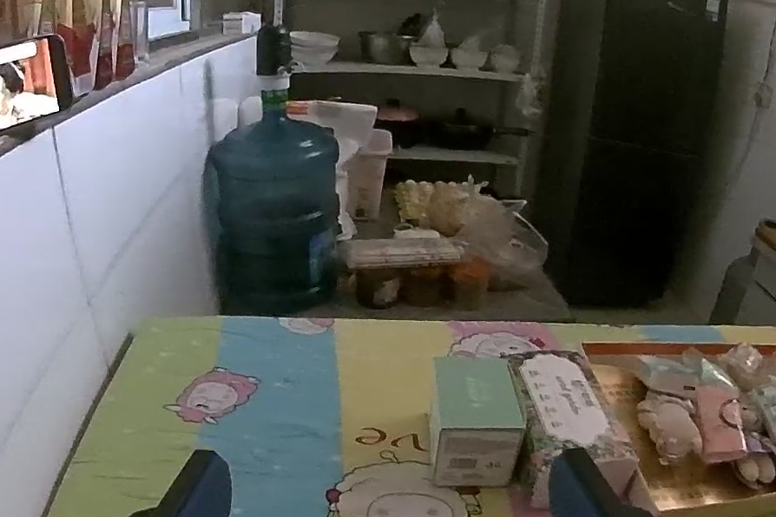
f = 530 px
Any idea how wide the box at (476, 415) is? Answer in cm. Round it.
7cm
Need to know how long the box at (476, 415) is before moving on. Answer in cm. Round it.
10cm
